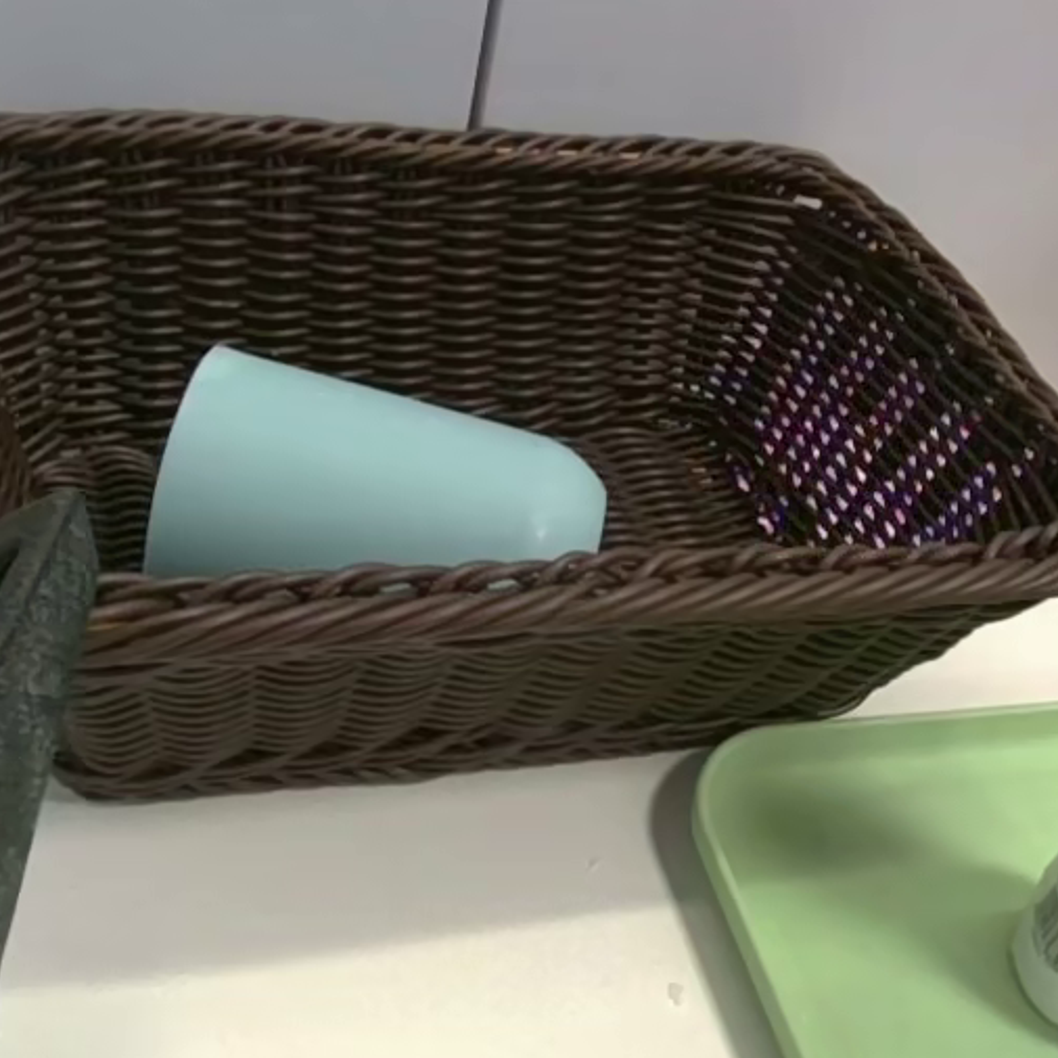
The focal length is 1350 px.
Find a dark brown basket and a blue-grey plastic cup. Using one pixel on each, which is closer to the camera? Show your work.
Dark brown basket: pixel (668, 300), depth ≈ 45.1 cm
Blue-grey plastic cup: pixel (325, 473), depth ≈ 31.5 cm
Comparison: 31.5 < 45.1
Answer: blue-grey plastic cup
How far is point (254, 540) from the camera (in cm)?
31.4
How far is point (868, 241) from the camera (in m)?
0.415
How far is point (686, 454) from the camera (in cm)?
46.2
